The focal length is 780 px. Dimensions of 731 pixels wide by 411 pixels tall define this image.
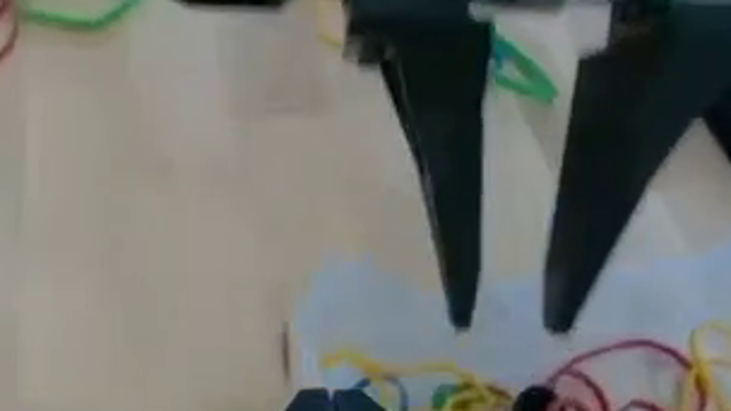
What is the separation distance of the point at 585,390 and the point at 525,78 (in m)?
0.174

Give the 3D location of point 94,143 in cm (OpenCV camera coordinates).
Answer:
(-12.0, -2.8, 33.5)

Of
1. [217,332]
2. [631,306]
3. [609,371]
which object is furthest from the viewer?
[631,306]

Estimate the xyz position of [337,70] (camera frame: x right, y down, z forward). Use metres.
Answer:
(-0.016, -0.065, 0.395)

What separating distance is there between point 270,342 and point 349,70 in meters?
0.160

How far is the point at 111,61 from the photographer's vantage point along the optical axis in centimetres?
36.9

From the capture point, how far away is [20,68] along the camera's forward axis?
35.4 centimetres

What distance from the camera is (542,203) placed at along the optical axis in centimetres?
36.6

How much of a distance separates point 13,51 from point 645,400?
315mm

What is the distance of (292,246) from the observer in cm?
32.1

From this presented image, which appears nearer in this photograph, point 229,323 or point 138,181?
point 229,323

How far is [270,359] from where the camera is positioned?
28.6 centimetres

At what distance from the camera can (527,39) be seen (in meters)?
0.439

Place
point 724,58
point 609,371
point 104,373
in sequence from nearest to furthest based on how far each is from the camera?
1. point 724,58
2. point 104,373
3. point 609,371

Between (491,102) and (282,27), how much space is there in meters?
0.111

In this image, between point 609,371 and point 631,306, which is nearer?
point 609,371

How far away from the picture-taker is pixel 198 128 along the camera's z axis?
1.155 ft

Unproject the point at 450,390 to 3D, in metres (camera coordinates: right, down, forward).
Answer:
(0.030, 0.067, 0.284)

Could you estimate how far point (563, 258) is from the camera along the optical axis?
20.1 cm

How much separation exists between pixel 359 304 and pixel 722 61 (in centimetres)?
16.7

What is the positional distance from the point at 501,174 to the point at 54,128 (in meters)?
0.203

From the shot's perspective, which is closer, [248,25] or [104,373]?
[104,373]

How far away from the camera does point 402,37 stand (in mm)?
173
